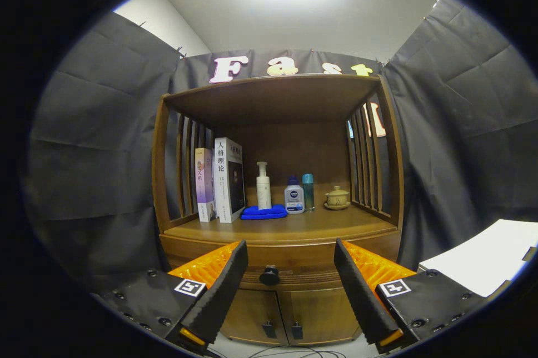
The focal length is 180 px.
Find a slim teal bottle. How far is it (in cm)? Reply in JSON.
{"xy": [307, 179], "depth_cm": 57.5}
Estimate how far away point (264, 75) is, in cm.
117.5
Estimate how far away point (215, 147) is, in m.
0.474
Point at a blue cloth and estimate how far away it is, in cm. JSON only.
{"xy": [253, 214], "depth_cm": 50.1}
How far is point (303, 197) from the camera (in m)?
0.560
